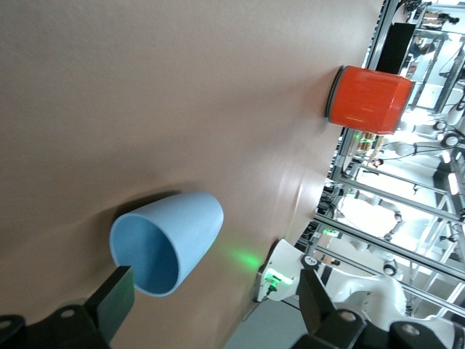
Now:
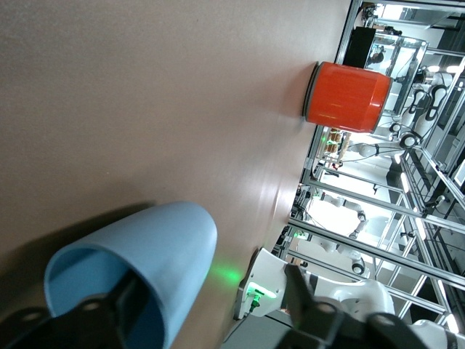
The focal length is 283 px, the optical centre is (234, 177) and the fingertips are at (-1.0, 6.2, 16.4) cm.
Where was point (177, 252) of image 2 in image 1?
[190, 224]
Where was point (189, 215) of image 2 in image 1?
[202, 202]
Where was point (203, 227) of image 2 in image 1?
[211, 211]
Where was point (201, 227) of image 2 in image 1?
[210, 210]
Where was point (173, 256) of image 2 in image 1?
[187, 226]
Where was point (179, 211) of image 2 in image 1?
[195, 198]
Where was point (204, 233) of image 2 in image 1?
[212, 215]
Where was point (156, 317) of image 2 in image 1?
[174, 265]
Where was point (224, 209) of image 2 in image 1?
[241, 200]
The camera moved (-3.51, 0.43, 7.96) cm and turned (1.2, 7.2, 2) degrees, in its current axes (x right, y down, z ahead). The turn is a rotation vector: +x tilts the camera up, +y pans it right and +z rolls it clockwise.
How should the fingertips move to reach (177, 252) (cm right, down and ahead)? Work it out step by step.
In image 1: (190, 224)
Lens distortion: small
Corrected for the turn = (190, 224) rotated by (-1.2, -7.2, -2) degrees = (154, 234)
Shift in x = 154 - 177 = -23 px
Pixels from centre = 154 - 234 = -80 px
Depth = (focal length * move right - pixels from centre * move ahead) / shift = (283 * (-3.51) - (-80) * 7.96) / (-23) = (-993.33 - (-636.8)) / (-23) = -356.53 / (-23) = 15.5 cm
Right of the camera = (x - centre x) * depth / focal length = (177 - 234) * 15.5 / 283 = -3.1 cm
Down from the camera = (y - centre y) * depth / focal length = (252 - 177) * 15.5 / 283 = 4.1 cm
From the fingertips = (right, down, depth) - fingertips = (-3.1, 4.1, 15.5) - (-1.0, 6.2, 16.4) = (-2.1, -2.1, -0.9) cm
Between the fingers? no
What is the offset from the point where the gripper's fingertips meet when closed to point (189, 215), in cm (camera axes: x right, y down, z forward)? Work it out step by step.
In image 1: (202, 202)
Lens distortion: small
Corrected for the turn = (202, 202) rotated by (-1.2, -7.2, -2) degrees = (166, 210)
Shift in x = 166 - 189 = -23 px
Pixels from centre = 166 - 234 = -68 px
Depth = (focal length * move right - pixels from centre * move ahead) / shift = (283 * (-3.51) - (-68) * 7.96) / (-23) = (-993.33 - (-541.28)) / (-23) = -452.05 / (-23) = 19.7 cm
Right of the camera = (x - centre x) * depth / focal length = (189 - 234) * 19.7 / 283 = -3.1 cm
Down from the camera = (y - centre y) * depth / focal length = (215 - 177) * 19.7 / 283 = 2.6 cm
From the fingertips = (right, down, depth) - fingertips = (-3.1, 2.6, 19.7) - (-1.0, 6.2, 16.4) = (-2.1, -3.6, 3.3) cm
Between the fingers? no
